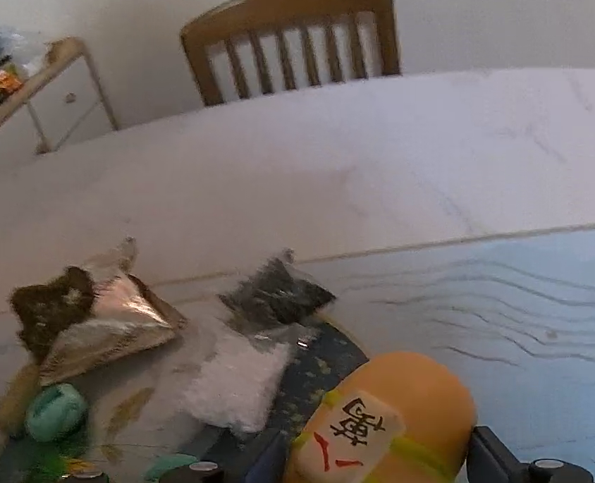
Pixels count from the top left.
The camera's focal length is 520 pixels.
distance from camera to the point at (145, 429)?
around 259 millimetres

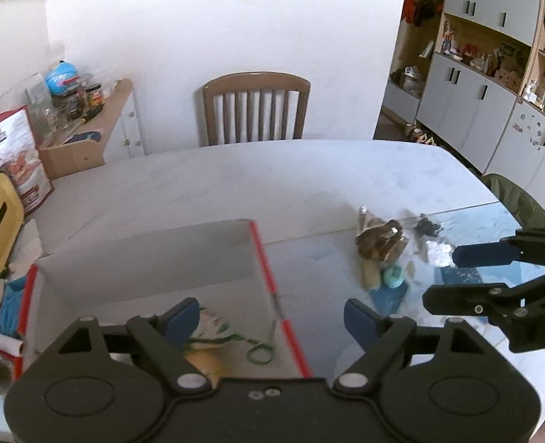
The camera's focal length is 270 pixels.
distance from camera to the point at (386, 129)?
around 2545 millimetres

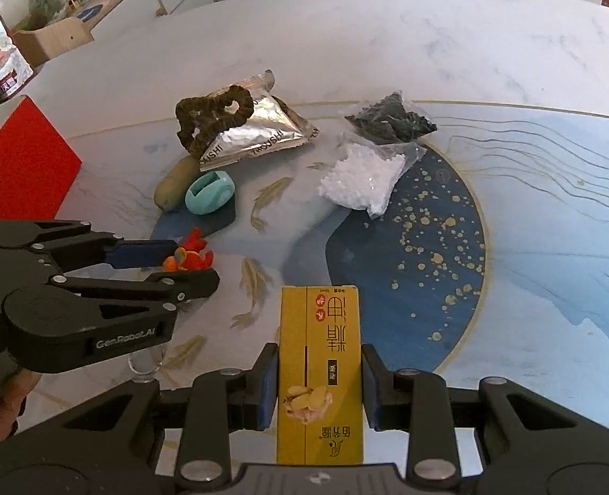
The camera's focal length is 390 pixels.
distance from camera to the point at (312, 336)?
around 130 millimetres

